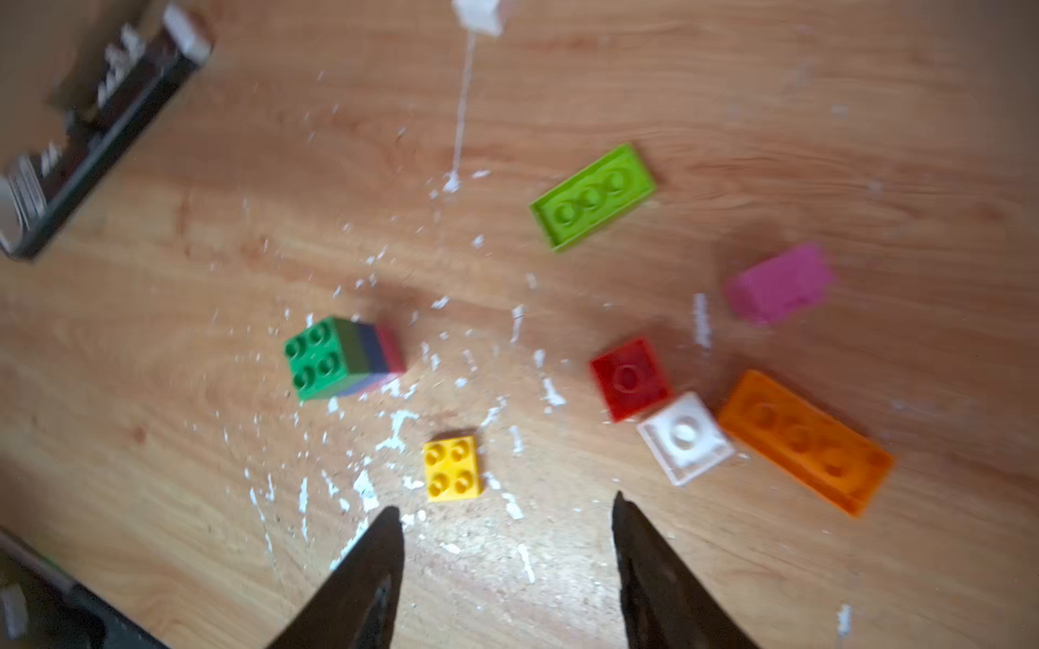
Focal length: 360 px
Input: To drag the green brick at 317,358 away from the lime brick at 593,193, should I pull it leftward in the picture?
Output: yes
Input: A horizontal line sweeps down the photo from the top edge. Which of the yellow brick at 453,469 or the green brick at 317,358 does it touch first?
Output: the green brick
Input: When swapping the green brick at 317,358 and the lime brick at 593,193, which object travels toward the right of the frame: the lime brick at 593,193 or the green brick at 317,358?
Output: the green brick
